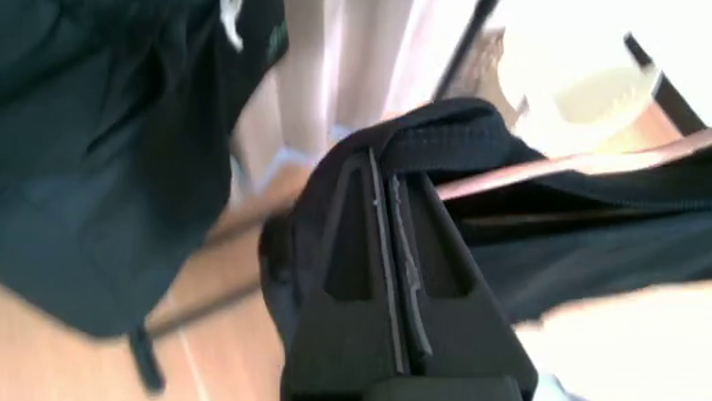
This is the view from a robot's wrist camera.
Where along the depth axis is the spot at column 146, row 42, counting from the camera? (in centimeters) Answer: About 26.0cm
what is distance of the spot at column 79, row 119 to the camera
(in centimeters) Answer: About 23.3cm
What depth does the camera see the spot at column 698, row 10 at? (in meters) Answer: About 1.208m
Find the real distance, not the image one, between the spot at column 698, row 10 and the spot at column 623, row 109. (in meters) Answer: About 0.353m
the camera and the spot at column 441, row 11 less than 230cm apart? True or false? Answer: True
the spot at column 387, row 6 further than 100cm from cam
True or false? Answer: False
